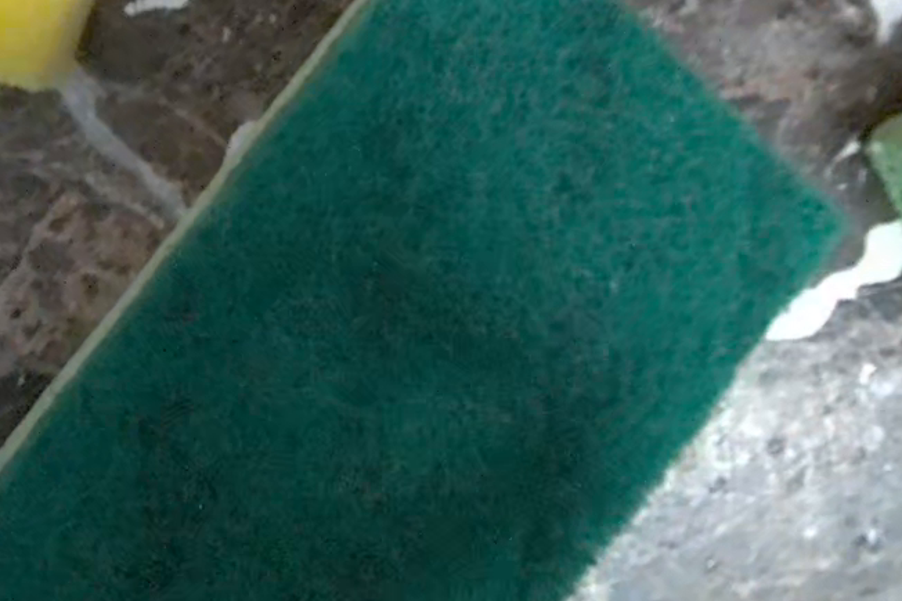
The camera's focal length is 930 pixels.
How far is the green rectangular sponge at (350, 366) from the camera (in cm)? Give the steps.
Physical size ~ 7.0 cm
Edge pixels: (178, 230), (594, 558)
Size in the image = sqrt((594 - 178)**2 + (558 - 230)**2) = 530 px
Depth = focal length * physical size / size in the image = 930 * 7.0 / 530 = 12.3 cm
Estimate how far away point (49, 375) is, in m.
0.138
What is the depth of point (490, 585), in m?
0.127
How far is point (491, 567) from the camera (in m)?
0.127
